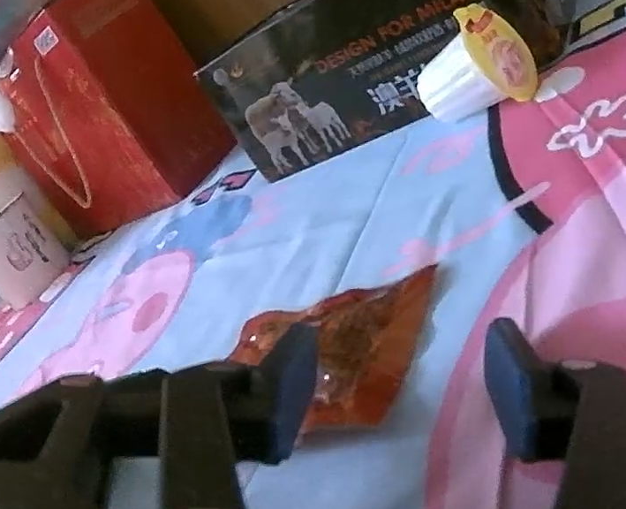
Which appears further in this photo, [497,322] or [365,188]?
[365,188]

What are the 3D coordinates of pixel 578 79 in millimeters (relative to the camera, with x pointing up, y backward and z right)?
(72, -252, 111)

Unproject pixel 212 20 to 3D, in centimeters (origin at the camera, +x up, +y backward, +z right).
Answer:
(20.7, -56.2, -9.4)

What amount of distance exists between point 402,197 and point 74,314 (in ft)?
0.953

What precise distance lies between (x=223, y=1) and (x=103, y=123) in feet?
0.492

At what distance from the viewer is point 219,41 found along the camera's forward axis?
57.3cm

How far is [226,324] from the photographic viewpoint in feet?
0.942

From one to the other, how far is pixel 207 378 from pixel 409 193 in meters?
0.190

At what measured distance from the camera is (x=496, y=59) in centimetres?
26.6

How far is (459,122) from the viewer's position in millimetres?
299

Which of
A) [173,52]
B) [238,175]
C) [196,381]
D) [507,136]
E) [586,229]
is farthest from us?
[173,52]

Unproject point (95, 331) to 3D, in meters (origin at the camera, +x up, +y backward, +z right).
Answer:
(-0.050, -0.399, -0.138)

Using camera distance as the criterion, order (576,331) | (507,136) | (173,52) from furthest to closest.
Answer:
(173,52), (507,136), (576,331)

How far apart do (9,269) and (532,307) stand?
0.537m

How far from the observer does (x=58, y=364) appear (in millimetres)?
398

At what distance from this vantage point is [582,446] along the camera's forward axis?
72mm

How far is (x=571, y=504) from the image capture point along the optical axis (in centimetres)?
6.2

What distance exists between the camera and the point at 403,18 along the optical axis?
0.304 meters

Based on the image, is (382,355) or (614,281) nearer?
(614,281)

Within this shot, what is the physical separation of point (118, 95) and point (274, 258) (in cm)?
27.1

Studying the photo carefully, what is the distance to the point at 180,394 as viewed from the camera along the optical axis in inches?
3.51

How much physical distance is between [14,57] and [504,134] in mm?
450

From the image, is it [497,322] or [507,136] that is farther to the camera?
[507,136]
